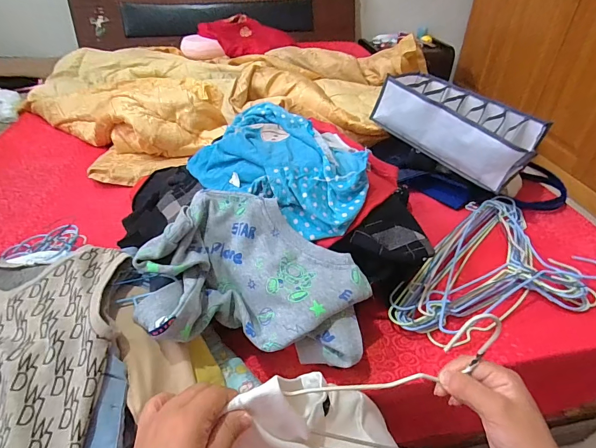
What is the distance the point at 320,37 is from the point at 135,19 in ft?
3.58

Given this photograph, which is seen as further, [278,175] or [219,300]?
[278,175]

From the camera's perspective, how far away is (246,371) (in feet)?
1.62

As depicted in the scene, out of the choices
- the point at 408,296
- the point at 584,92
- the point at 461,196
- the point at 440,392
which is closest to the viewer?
the point at 440,392

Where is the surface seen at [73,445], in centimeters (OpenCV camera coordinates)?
(-21.6, 21.4, 34.1)

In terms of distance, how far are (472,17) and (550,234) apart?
6.966 feet

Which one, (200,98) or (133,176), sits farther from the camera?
(200,98)

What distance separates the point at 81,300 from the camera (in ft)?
1.38

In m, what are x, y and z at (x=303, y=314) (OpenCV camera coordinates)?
(0.007, 0.116, 0.451)

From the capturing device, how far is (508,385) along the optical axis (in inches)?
12.83

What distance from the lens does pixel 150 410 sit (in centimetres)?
31.7

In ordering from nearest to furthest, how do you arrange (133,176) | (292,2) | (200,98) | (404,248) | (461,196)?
(404,248) < (461,196) < (133,176) < (200,98) < (292,2)

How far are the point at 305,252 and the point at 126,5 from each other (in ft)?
7.26

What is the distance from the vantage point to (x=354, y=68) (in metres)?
1.48

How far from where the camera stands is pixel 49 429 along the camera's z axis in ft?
1.13

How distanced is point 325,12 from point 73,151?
165.9 cm

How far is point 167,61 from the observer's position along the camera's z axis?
1601 millimetres

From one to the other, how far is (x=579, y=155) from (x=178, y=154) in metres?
1.82

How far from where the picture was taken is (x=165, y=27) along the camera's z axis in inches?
82.61

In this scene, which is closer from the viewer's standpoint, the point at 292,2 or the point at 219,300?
the point at 219,300

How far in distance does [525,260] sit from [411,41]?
4.373 feet

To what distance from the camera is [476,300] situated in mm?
596

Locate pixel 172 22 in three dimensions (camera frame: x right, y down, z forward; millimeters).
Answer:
(-744, -1191, 2093)
